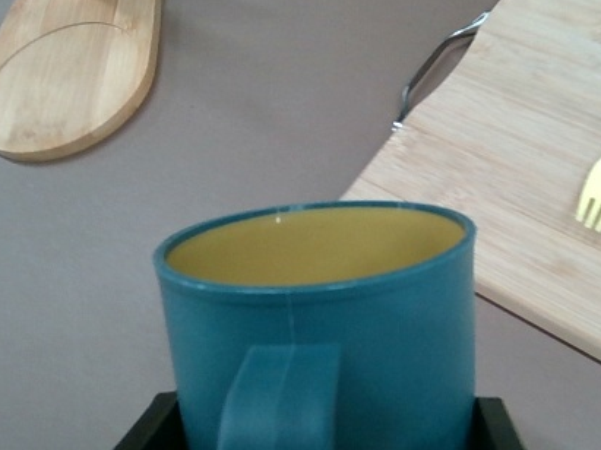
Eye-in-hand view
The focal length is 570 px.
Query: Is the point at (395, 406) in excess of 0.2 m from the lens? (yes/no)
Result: No
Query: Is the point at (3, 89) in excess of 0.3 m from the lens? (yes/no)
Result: Yes
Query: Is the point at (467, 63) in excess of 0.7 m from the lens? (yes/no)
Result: No
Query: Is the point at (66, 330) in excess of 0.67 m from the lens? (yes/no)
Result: No
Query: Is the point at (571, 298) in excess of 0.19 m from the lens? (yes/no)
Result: Yes
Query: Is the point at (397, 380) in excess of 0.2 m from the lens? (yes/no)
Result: No
